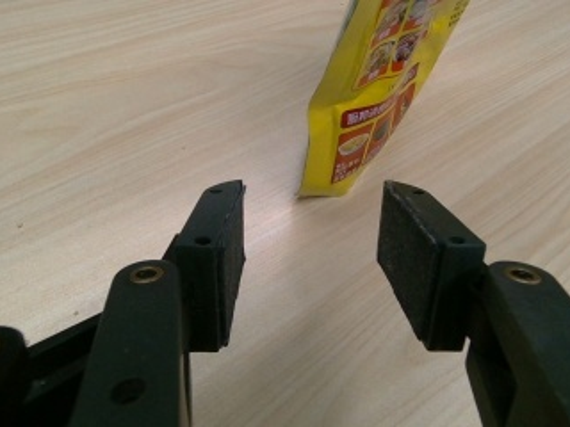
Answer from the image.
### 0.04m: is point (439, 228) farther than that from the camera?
Yes

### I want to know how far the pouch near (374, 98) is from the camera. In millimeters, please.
139mm

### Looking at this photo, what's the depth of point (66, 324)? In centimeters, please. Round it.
13cm

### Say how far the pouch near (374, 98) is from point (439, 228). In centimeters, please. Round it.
7cm

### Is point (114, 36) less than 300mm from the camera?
Yes

